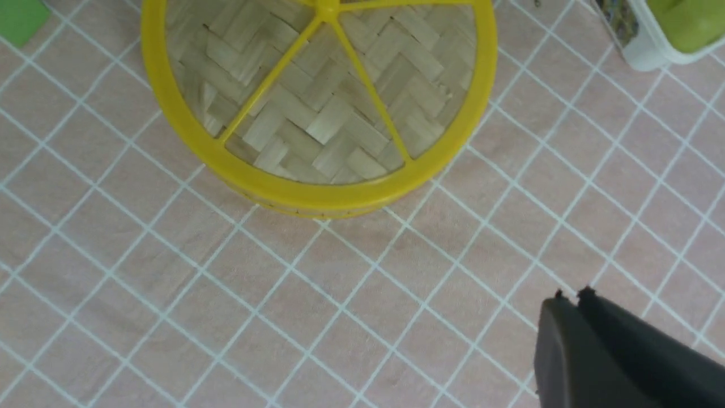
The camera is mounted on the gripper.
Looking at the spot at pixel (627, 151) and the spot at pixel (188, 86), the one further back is the spot at pixel (627, 151).
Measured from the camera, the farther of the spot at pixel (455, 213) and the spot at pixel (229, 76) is the spot at pixel (455, 213).
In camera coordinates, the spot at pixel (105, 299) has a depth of thirty-seven centimetres.
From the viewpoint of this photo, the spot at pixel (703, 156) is forty-three centimetres away.
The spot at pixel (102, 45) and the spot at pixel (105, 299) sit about nineteen centimetres from each other.
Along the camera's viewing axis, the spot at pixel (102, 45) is forty centimetres out.
